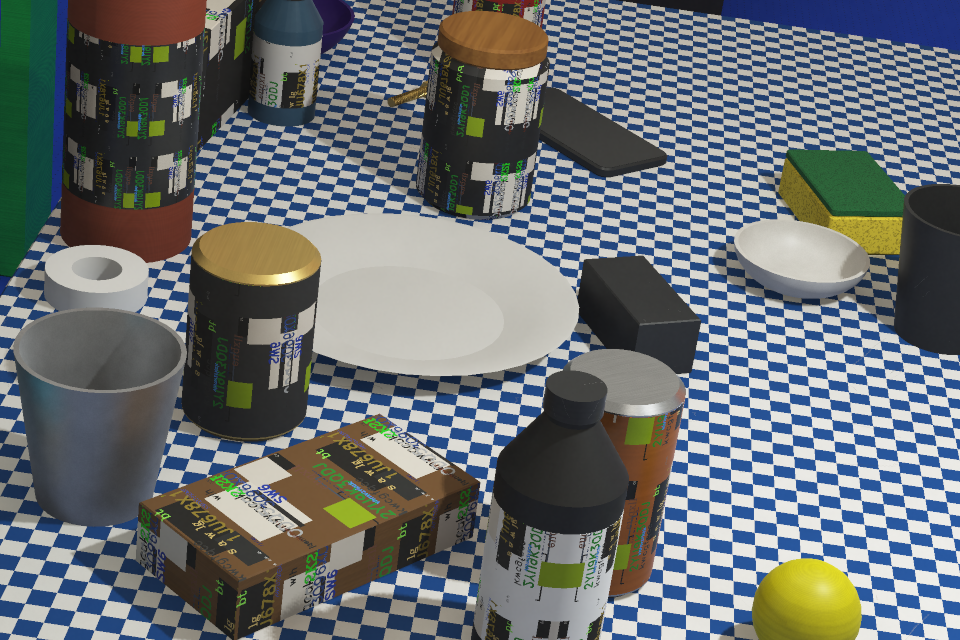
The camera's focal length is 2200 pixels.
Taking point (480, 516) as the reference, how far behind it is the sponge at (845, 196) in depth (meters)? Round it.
0.4

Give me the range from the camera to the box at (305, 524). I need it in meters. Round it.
1.1

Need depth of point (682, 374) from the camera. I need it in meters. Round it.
1.4

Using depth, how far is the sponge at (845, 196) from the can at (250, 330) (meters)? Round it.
0.5

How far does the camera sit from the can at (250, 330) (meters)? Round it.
1.2

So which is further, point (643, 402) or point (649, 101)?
point (649, 101)

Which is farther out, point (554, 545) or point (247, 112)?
point (247, 112)

